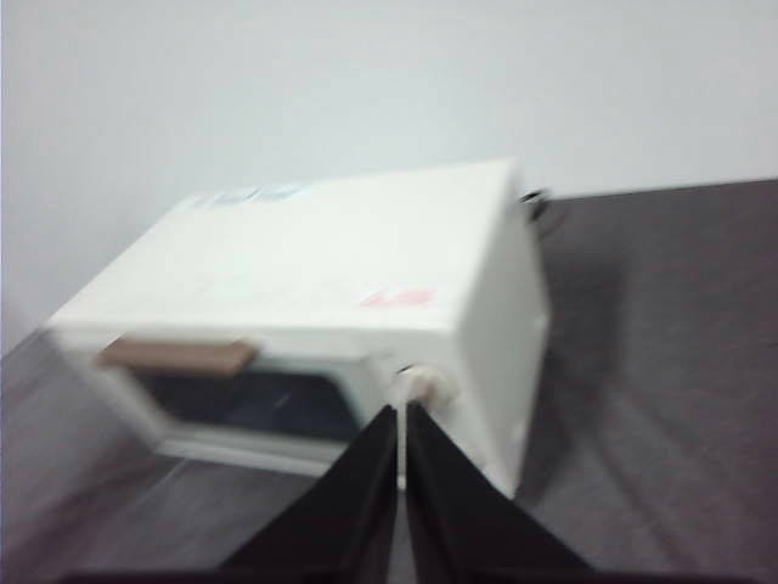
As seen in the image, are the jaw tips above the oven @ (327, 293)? No.
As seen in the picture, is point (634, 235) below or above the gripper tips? In the picture, point (634, 235) is above the gripper tips.
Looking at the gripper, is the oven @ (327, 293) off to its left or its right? Left, judging by the image.
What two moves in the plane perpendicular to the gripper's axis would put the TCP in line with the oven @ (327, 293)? The gripper should go 4.8 cm left and 6.1 cm down.
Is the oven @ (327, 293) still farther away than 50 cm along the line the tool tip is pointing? no
